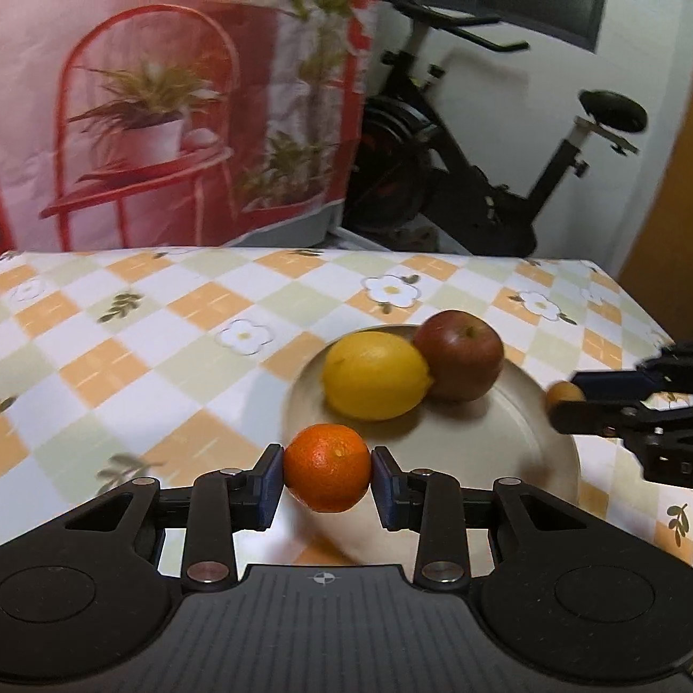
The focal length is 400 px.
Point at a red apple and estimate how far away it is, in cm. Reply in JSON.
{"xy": [461, 355], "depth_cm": 24.3}
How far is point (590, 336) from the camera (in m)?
0.37
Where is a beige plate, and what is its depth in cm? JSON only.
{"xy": [541, 443], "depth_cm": 24.9}
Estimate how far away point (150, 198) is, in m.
0.71
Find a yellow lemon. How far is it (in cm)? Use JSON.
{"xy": [376, 375], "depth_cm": 22.9}
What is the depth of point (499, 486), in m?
0.09
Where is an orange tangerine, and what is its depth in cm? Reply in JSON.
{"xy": [327, 467], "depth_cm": 13.8}
